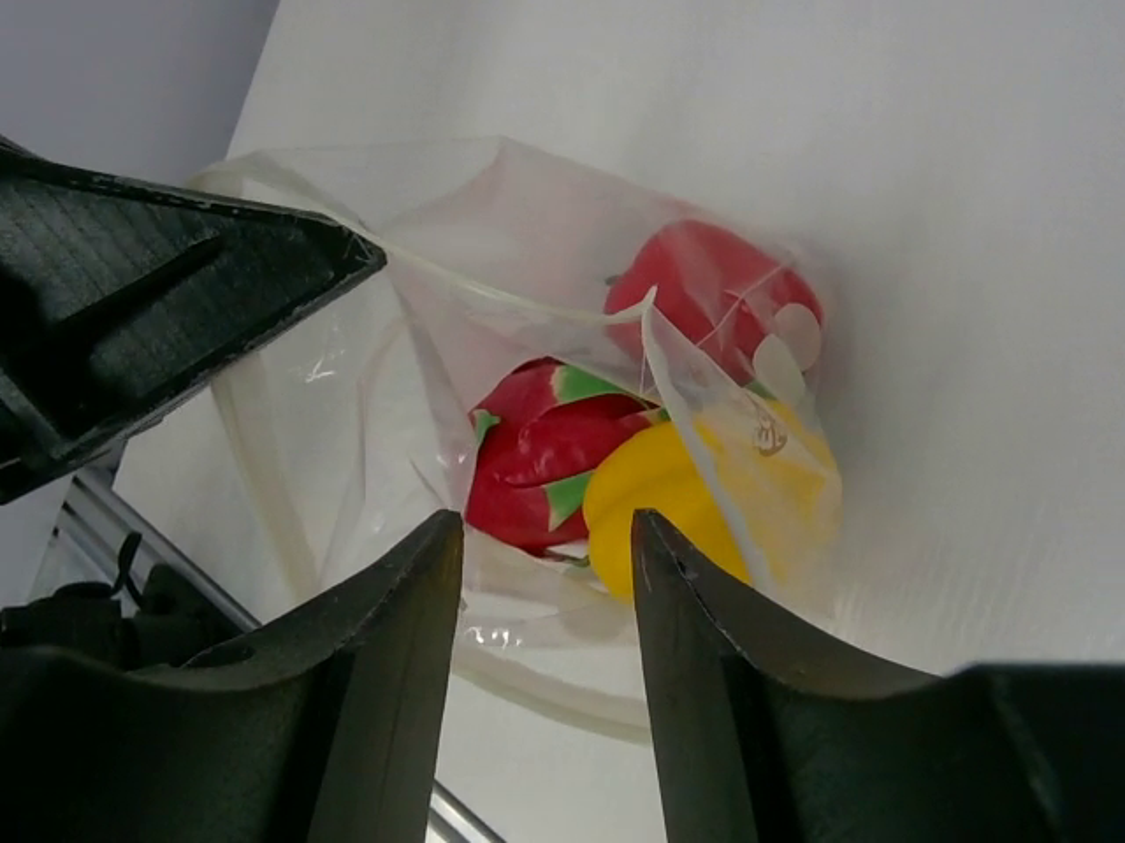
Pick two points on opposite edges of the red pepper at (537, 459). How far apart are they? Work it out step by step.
True size ≈ 8.2 cm
Opposite edges: (494, 535), (587, 372)
Size in the image = √((587 - 494)² + (535 - 372)²) = 188 px
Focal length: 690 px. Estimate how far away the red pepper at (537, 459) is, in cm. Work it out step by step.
Depth = focal length · true size / size in the image = 690 · 8.2 / 188 = 30.1 cm
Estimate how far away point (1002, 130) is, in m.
0.30
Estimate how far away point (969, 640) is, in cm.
27.9
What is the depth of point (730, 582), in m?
0.10
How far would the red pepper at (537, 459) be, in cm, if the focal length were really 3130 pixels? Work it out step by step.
Depth = focal length · true size / size in the image = 3130 · 8.2 / 188 = 136.5 cm
